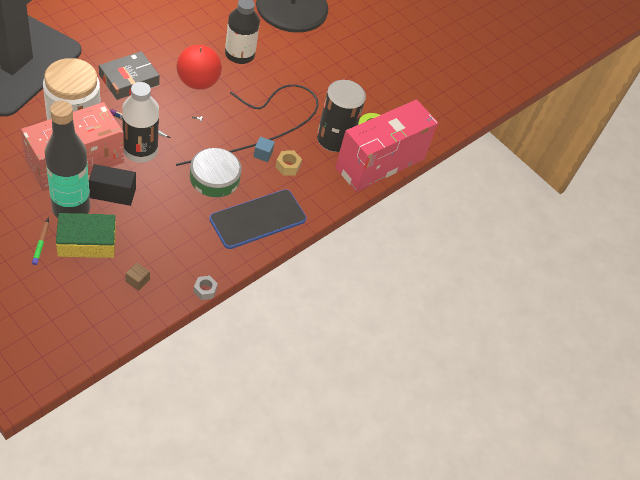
The distance between the camera and the sponge at (86,235) comes out to 4.5 ft.
From the viewpoint of this photo, the can at (215,172) is 4.9 ft away.
Of the bottle at (66,164) and the spot at pixel (386,8), the camera is closer to the bottle at (66,164).
The spot at pixel (164,394) has a depth from the camera of 6.6 ft.
